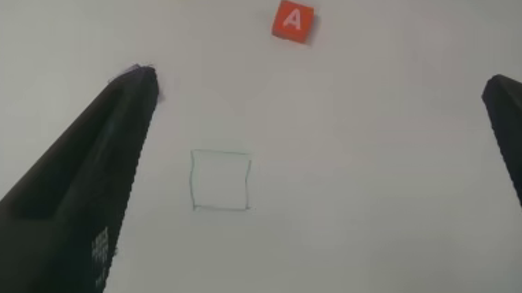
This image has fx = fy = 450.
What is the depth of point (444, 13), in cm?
40.8
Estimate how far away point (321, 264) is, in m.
0.365
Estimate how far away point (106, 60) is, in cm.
39.4
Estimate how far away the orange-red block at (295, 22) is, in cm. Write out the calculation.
Actual size ≈ 3.4 cm
Edges: (275, 16), (312, 27)
Size in pixels = √((312 - 275)² + (27 - 16)²) = 39 px
Distance = focal length · actual size / size in pixels = 450 · 3.4 / 39 = 39.2 cm
